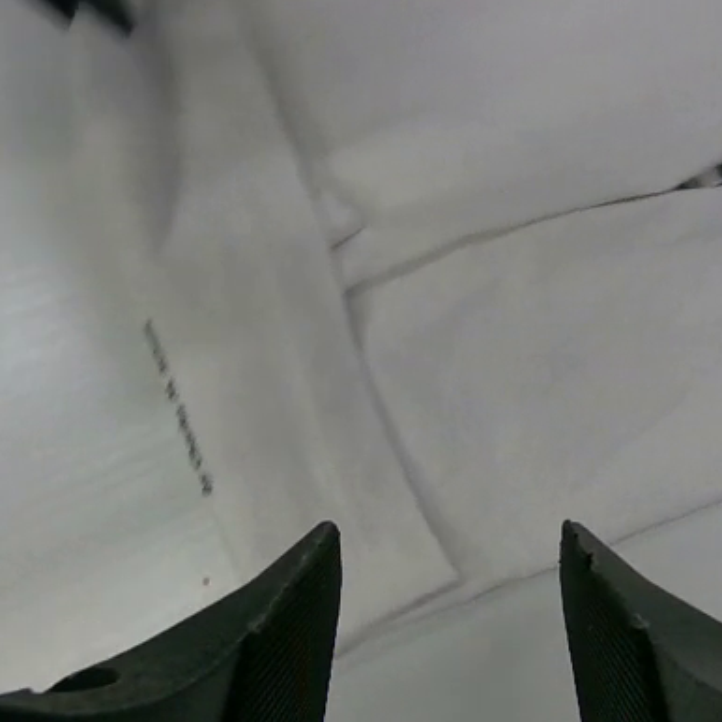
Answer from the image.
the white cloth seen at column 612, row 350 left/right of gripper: right
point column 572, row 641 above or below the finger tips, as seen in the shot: below
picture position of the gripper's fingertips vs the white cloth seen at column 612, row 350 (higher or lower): lower
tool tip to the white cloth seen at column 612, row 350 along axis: 123 mm
